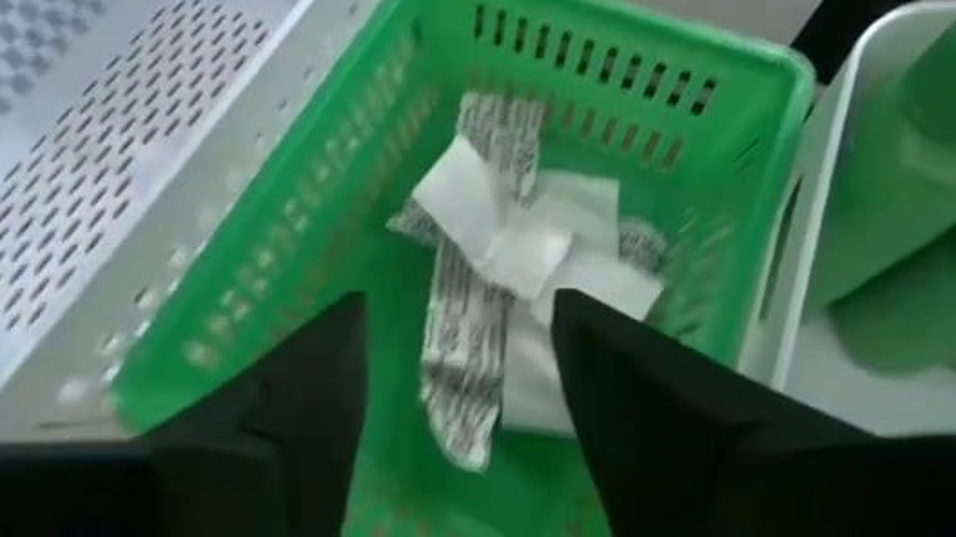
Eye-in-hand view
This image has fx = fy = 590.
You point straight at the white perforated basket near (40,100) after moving 15.8 cm left and 1.5 cm up.
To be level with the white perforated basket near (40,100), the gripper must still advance 13.4 cm.
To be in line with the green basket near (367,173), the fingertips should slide 2.5 cm left.
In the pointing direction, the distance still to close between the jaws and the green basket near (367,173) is 8.0 cm.
